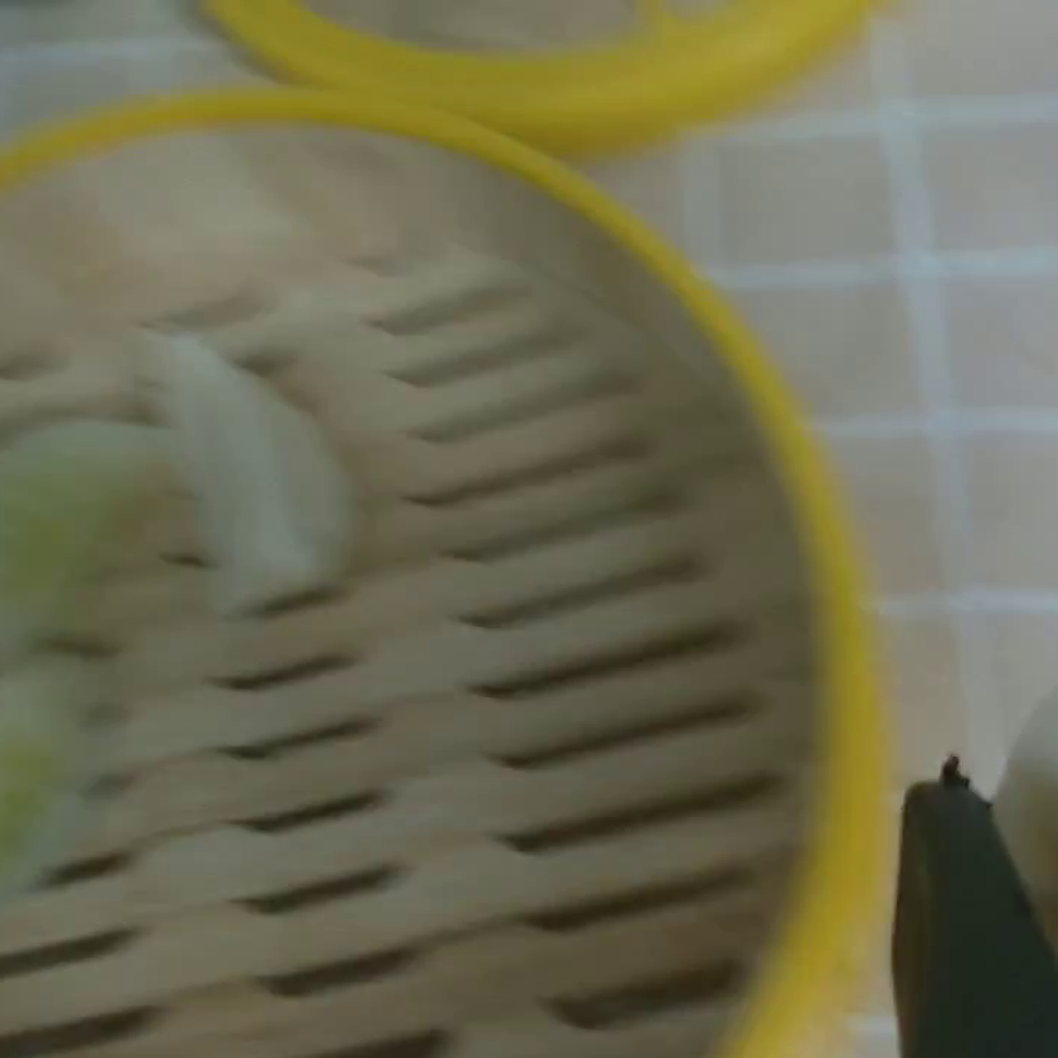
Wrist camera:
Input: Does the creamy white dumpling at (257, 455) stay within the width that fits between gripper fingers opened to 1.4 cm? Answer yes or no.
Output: No
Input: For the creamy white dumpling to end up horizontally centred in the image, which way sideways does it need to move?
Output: Right
